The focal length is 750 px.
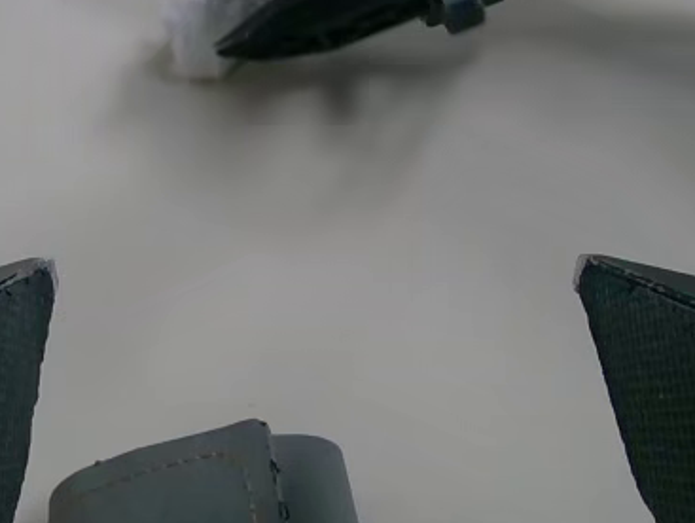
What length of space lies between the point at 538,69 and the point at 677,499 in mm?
219

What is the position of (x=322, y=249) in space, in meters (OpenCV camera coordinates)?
(-0.008, -0.004, 0.226)

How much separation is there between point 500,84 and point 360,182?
7.1 centimetres

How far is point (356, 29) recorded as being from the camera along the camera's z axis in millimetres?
253

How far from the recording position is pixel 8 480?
81 millimetres

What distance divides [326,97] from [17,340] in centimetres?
20.0

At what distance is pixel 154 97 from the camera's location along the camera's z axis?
0.883 feet

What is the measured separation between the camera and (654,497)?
3.57 inches

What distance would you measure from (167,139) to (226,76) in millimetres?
39

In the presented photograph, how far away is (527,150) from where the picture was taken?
253 millimetres

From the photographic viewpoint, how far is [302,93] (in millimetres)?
272

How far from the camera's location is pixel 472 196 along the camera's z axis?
0.24 metres

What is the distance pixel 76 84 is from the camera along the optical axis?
0.899 feet

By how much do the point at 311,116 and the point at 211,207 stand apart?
0.176 feet

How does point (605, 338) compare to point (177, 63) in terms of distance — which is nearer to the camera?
point (605, 338)

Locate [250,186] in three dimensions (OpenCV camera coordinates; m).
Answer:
(-0.032, -0.025, 0.242)

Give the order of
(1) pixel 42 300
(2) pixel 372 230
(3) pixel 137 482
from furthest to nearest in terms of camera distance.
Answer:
(2) pixel 372 230 > (3) pixel 137 482 > (1) pixel 42 300

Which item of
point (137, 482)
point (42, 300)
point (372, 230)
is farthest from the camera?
point (372, 230)

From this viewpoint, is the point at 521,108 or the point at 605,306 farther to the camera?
the point at 521,108

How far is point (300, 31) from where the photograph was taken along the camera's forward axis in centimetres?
25.2

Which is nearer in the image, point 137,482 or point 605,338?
point 605,338

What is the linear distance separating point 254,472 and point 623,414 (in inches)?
2.93

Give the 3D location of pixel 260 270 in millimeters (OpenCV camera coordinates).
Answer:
(-26, 3, 221)
